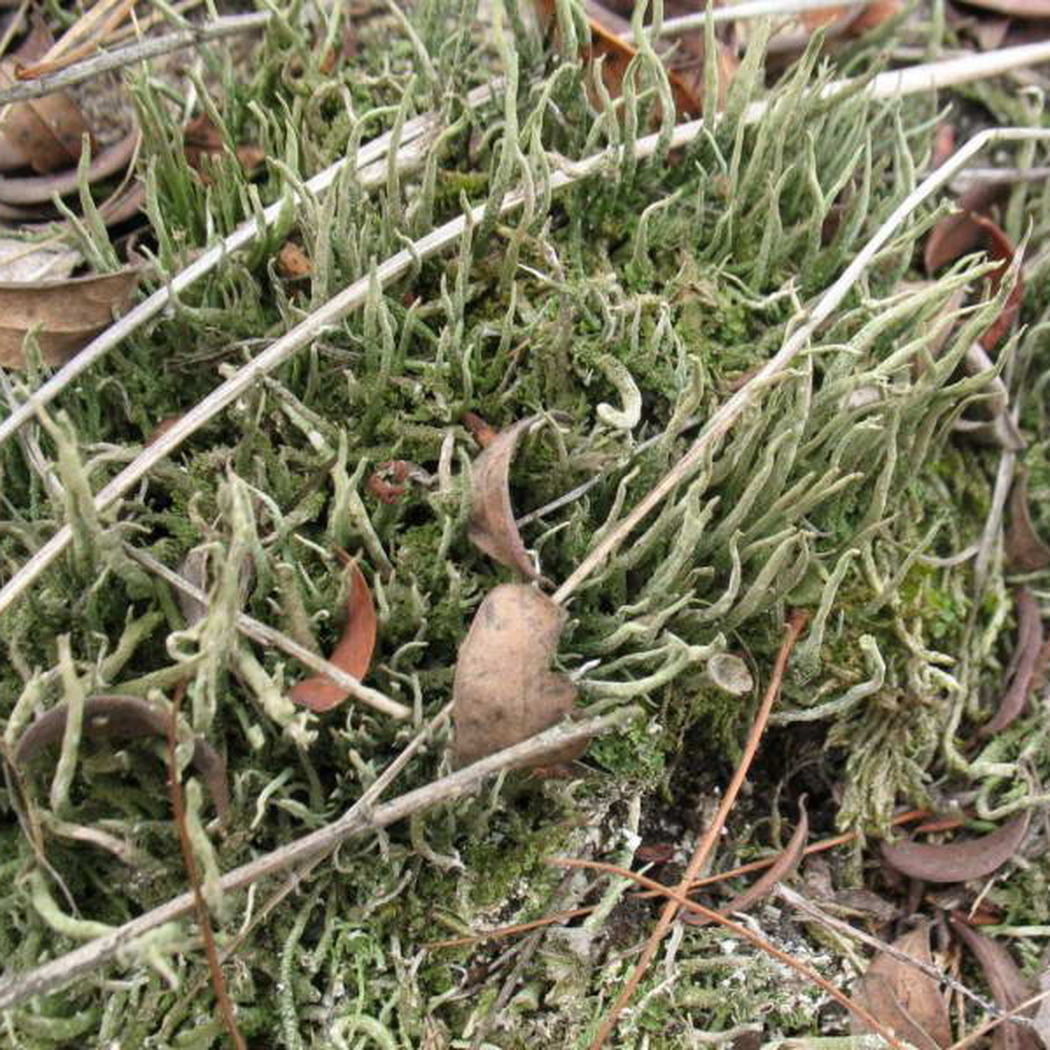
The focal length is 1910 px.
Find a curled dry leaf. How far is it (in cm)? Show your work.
Location: (125, 728)
Endpoints: (37, 718), (224, 765)
Apparent size = sqrt((224 - 37)^2 + (765 - 718)^2) = 193 px
Actual size: about 1.9 cm
Depth = focal length * actual size / apparent size = 1910 * 1.9 / 193 = 18.8 cm
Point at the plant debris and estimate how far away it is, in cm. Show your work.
Location: (510, 674)
Endpoints: (496, 751), (524, 583)
Apparent size = sqrt((524 - 496)^2 + (751 - 583)^2) = 170 px
Actual size: about 1.8 cm
Depth = focal length * actual size / apparent size = 1910 * 1.8 / 170 = 20.2 cm
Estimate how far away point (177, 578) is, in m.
0.202
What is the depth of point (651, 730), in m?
0.213
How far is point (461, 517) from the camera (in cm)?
20.8
